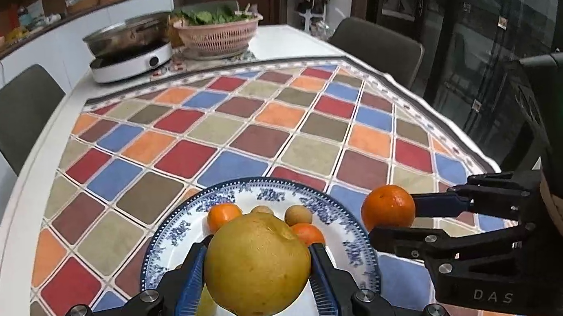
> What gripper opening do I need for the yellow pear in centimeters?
around 4.6 centimeters
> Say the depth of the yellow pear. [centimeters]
around 9.4 centimeters
